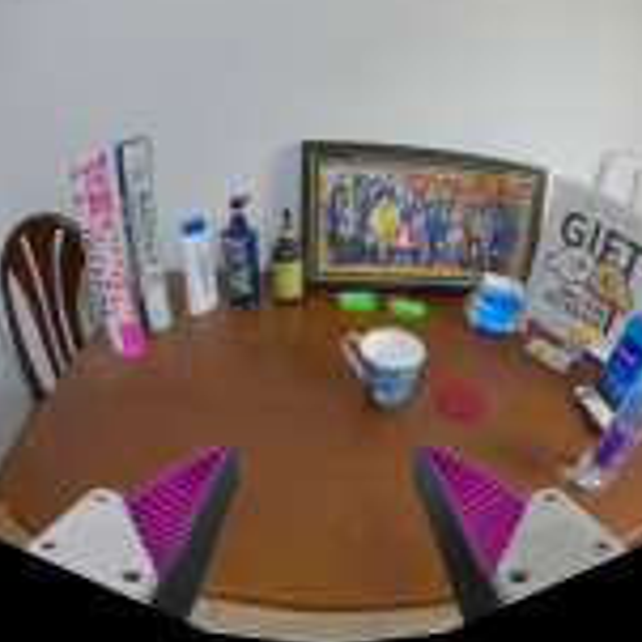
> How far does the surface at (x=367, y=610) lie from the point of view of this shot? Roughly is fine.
330 mm
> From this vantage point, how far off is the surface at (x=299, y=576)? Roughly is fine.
348 mm
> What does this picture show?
A gripper with purple ridged fingers is over a brown wooden table that holds a patterned cup, a red disc, several bottles, tall tubes, a framed group photo and a gift bag.
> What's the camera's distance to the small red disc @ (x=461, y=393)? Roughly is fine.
605 mm
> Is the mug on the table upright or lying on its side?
Upright
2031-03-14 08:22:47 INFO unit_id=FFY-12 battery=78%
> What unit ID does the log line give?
The unit ID in the log line is FFY-12.
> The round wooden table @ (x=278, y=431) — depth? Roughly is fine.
534 mm
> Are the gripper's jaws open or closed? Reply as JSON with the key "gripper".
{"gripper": "open"}
